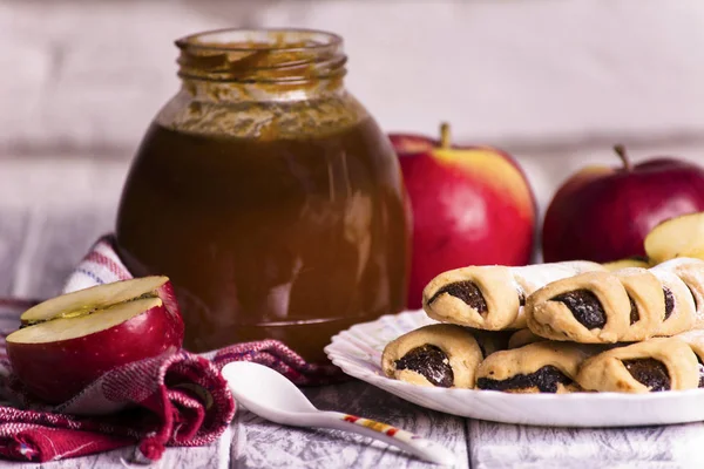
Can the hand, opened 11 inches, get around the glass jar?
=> yes
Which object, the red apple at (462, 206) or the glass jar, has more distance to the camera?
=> The red apple, it's more distant.
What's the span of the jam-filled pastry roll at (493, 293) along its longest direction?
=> About 2.7 inches.
